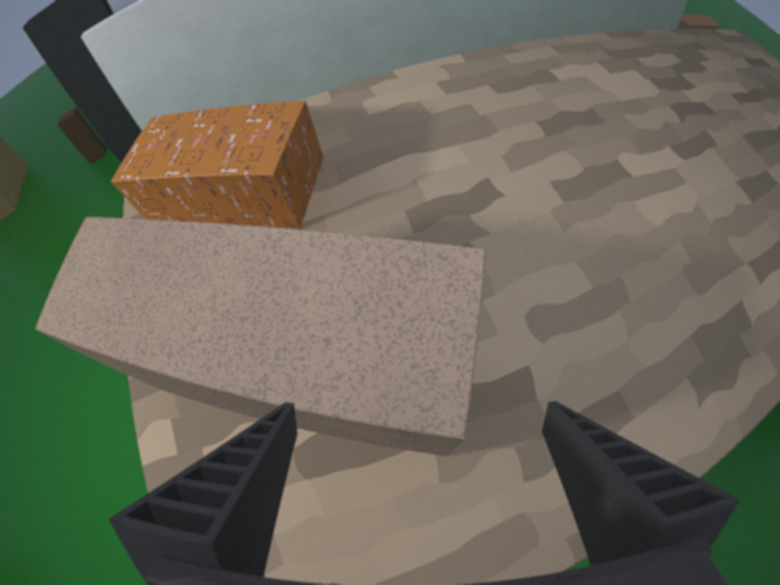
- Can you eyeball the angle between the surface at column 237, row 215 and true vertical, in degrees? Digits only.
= 0
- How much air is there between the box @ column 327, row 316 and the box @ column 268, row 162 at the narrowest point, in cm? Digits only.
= 9.6
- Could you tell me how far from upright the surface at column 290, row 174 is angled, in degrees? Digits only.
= 0
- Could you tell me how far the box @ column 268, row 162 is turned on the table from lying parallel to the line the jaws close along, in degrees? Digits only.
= 8
